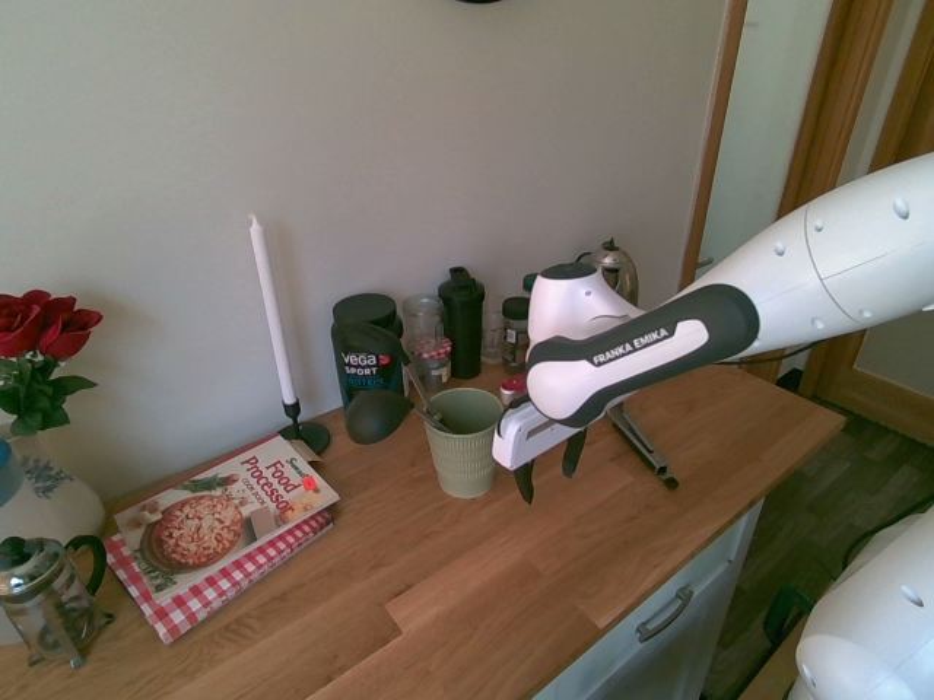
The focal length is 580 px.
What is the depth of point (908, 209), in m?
0.382
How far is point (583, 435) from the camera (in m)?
0.845
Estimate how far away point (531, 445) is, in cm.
75.9
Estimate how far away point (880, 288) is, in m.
0.407
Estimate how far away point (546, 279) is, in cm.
67.6
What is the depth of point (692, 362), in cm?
49.1
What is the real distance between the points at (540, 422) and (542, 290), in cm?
17.8
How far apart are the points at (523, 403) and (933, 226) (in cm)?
45.2
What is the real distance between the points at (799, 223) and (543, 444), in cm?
42.6
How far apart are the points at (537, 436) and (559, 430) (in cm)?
4.3
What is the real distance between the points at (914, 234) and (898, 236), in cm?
0.9
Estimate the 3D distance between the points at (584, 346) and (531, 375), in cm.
7.3
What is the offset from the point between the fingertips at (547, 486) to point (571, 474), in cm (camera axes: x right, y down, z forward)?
3.7, -1.5, 1.2
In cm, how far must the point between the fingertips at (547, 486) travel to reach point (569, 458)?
5.3
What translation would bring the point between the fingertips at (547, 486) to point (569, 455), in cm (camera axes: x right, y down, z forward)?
3.3, -4.6, 0.0
